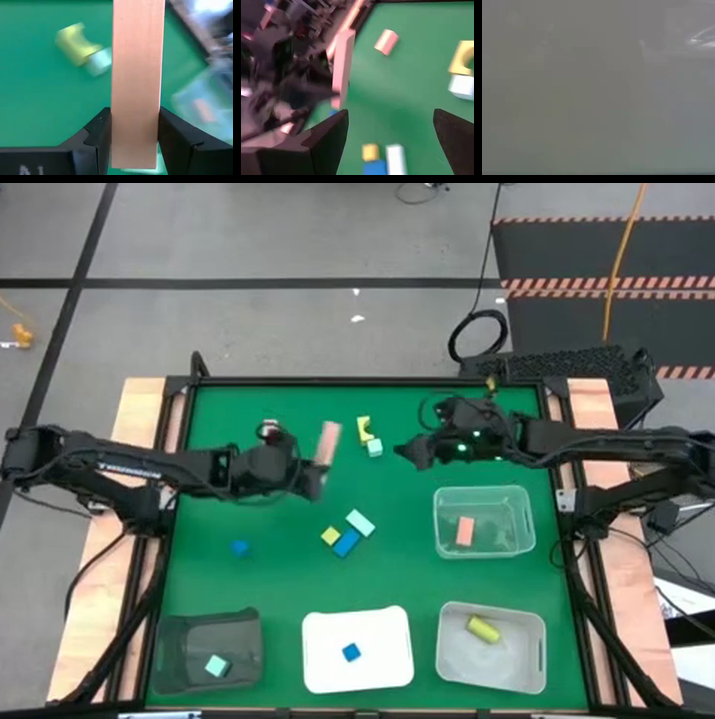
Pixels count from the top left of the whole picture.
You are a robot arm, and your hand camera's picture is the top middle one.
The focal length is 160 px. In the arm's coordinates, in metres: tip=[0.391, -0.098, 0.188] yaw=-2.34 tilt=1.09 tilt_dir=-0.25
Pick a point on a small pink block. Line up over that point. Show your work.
Small pink block: at (385, 41)
Where the gripper would land: (470, 147)
Gap right in the picture ≈ -0.121 m
Gap up in the picture ≈ 0.275 m
Picture right, in the arm's axes = (cos(yaw), sin(yaw)) = (cos(-2.34), sin(-2.34)) = (-0.696, -0.718)
Picture up, in the arm's axes = (-sin(yaw), cos(yaw)) = (0.718, -0.696)
Move = gap right · picture right + gap up · picture up = -0.121 · (-0.696, -0.718) + 0.275 · (0.718, -0.696) = (0.282, -0.105) m
Goal = tip + move = (0.391, -0.098) + (0.282, -0.105) = (0.673, -0.203) m
Length of the move = √(0.282² + (-0.105)²) = 0.301 m
Already lined up (within 0.02 m)? 0.301 ≥ 0.02, so no
